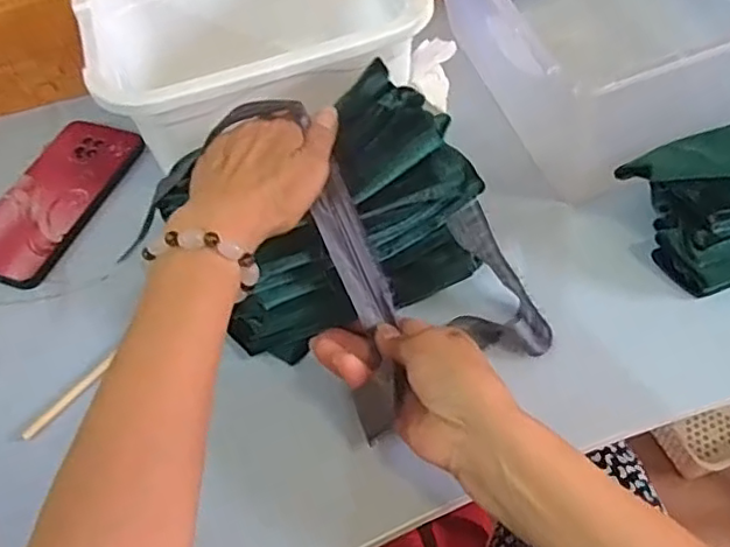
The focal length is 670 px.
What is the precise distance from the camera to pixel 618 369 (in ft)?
1.464

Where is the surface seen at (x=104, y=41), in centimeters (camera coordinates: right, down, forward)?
(-21.1, -18.9, 54.3)

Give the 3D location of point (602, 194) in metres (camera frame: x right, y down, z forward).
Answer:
(0.179, -0.060, 0.495)

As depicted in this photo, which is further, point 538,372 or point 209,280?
point 538,372

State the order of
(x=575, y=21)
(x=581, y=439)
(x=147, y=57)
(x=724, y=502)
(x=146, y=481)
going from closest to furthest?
(x=146, y=481) → (x=581, y=439) → (x=147, y=57) → (x=575, y=21) → (x=724, y=502)

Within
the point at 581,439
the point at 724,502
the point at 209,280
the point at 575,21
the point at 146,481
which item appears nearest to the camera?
the point at 146,481

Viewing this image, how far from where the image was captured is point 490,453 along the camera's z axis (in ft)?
1.126

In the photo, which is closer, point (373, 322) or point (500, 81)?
point (373, 322)

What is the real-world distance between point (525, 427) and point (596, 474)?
0.041 meters

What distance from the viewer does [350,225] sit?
0.430 metres

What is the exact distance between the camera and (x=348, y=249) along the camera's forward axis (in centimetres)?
43.2

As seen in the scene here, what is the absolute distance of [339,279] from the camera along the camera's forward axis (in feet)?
1.420

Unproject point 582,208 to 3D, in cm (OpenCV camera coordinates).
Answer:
(16.6, -5.0, 50.0)

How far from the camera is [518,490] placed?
13.28 inches

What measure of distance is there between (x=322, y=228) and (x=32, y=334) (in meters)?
0.223

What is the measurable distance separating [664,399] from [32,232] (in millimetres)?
478

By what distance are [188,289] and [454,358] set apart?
0.147m

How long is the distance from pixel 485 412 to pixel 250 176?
0.610ft

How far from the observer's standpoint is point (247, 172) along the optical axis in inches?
15.38

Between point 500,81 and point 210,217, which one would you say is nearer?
point 210,217

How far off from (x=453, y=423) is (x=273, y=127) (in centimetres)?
20.9

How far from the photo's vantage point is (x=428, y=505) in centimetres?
40.2

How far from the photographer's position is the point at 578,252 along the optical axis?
0.483 meters
